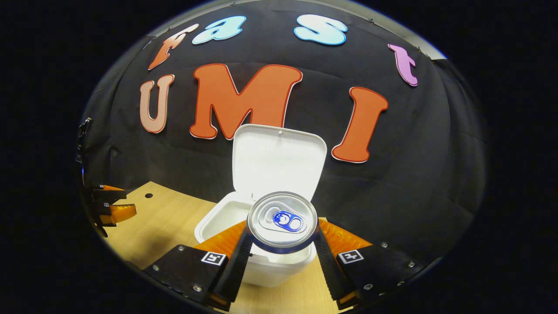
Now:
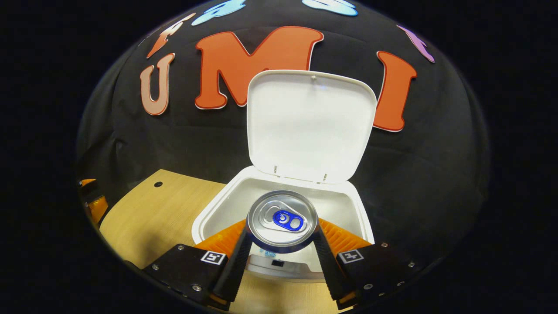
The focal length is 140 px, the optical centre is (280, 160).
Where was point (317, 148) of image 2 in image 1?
[282, 182]
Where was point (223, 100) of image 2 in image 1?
[214, 133]
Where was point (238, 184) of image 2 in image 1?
[225, 204]
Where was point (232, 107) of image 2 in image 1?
[221, 140]
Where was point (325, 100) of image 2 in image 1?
[288, 149]
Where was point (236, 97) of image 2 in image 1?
[225, 132]
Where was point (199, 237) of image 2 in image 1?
[200, 238]
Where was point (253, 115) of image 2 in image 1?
[236, 154]
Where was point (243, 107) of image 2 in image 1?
[230, 141]
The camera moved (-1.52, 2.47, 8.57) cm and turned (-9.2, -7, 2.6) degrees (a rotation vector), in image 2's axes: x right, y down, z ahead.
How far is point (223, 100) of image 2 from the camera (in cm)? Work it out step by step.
Same point in image 1: (214, 133)
Lens distortion: too large to triangulate
Estimated depth ≈ 33.0 cm
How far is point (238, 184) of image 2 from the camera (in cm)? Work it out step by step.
Same point in image 1: (225, 204)
Lens distortion: too large to triangulate
Estimated depth ≈ 20.6 cm
